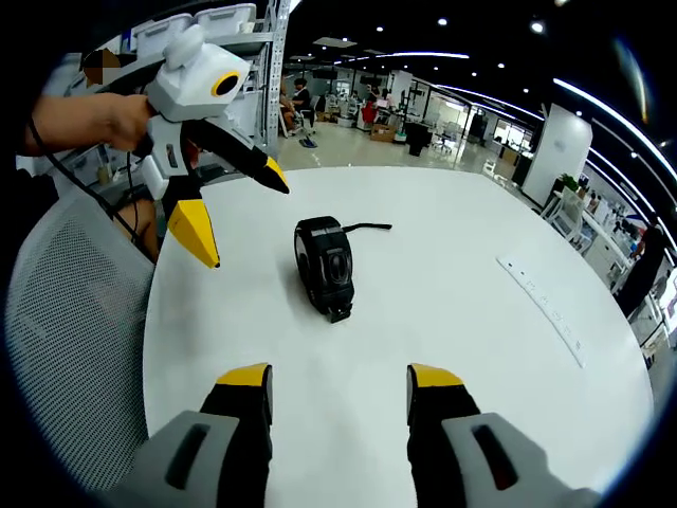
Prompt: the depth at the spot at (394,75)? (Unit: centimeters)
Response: 417.7 centimeters.

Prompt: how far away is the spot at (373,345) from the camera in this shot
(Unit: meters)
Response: 0.215 meters.

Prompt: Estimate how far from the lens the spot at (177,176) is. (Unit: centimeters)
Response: 10.8 centimeters.

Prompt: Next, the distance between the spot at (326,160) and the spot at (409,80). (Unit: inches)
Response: 159.3 inches.

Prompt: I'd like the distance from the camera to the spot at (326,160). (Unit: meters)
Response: 2.855 meters.

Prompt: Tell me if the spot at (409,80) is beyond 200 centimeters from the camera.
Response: Yes.

